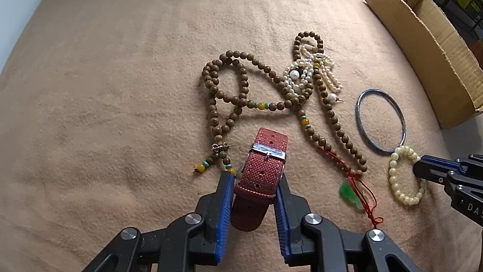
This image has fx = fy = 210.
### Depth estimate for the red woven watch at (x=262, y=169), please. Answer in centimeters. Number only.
10.3

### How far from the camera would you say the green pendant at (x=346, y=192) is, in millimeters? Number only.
154

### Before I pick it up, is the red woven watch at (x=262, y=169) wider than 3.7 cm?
No.

